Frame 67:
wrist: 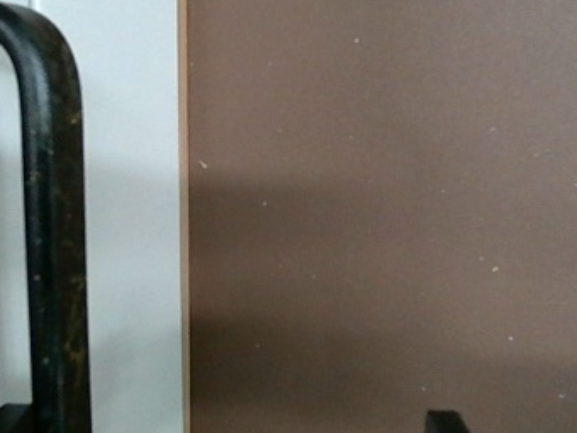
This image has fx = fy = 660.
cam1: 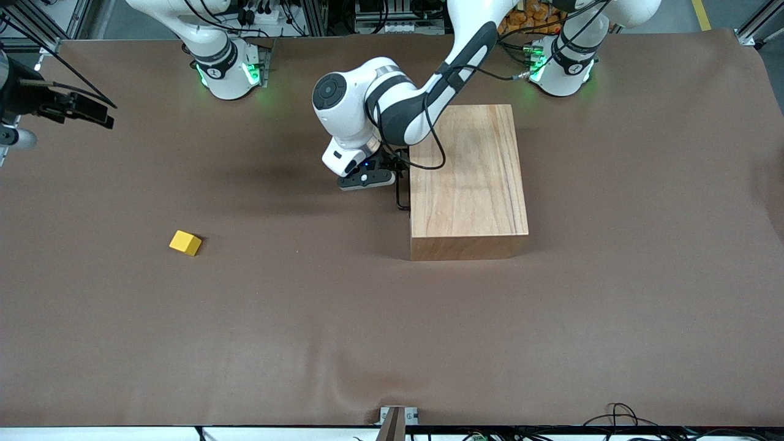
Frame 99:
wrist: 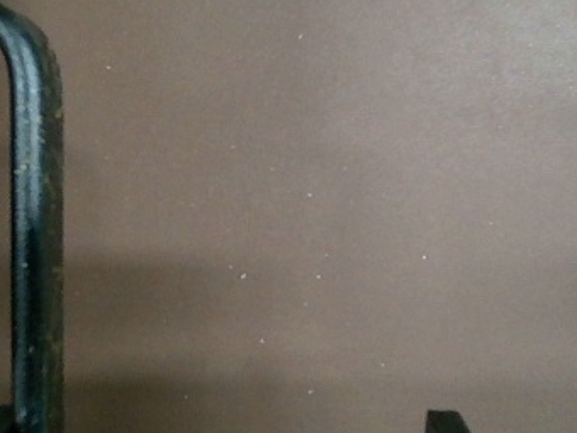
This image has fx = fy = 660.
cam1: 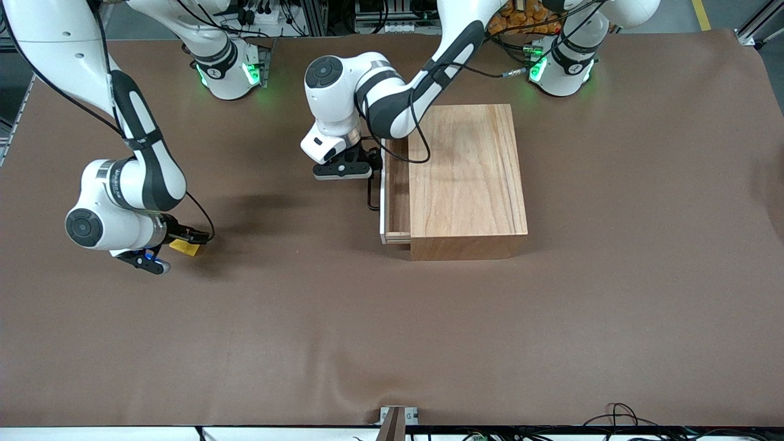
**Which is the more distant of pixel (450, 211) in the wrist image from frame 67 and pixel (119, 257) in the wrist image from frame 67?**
Pixel (450, 211) in the wrist image from frame 67 is farther.

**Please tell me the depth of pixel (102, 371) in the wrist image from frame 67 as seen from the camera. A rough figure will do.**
That's 225 millimeters.

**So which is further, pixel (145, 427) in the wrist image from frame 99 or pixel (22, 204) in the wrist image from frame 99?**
Pixel (145, 427) in the wrist image from frame 99.

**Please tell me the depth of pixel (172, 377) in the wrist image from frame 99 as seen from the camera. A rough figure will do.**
I'd say 294 millimeters.

